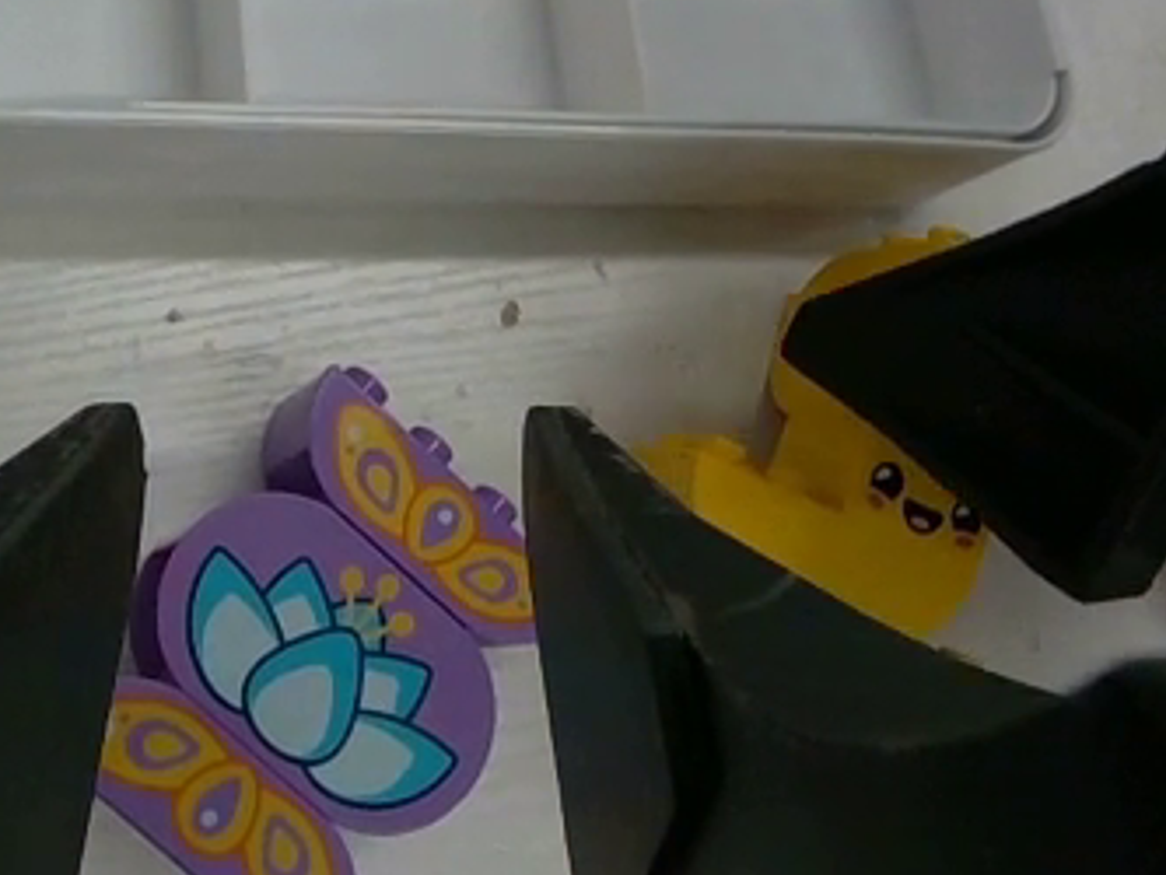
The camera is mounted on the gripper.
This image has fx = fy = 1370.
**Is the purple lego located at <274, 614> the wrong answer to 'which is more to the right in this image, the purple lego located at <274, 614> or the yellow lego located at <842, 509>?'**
yes

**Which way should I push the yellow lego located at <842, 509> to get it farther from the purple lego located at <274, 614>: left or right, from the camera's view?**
right

